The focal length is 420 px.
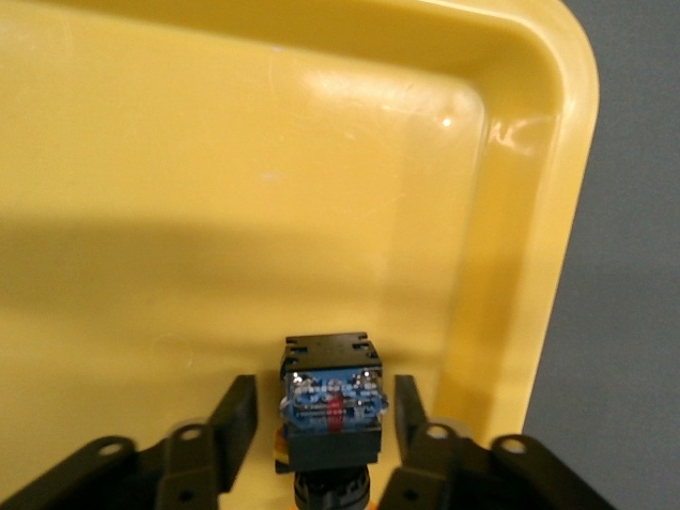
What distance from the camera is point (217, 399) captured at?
16.3 cm

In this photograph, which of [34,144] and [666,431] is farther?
[666,431]

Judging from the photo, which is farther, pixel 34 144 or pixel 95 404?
pixel 95 404

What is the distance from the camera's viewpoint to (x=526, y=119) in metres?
0.138

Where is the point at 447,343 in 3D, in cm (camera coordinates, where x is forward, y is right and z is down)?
(17.0, 4.4, 3.7)

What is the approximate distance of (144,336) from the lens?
0.153m

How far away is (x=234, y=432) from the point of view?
0.132 m

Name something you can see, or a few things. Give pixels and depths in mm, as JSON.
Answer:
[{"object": "black button", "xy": [329, 411], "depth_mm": 139}]

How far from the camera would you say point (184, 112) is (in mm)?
138

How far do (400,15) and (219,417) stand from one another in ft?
0.434

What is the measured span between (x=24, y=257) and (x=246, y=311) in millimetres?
77

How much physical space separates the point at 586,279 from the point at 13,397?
231mm

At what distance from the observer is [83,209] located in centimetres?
14.0

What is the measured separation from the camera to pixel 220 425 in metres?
0.123

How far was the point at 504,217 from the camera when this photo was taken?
5.79 inches

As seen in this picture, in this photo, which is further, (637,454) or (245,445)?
(637,454)

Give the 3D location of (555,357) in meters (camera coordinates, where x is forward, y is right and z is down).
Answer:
(0.184, 0.097, 0.046)

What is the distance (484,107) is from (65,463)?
0.168 m
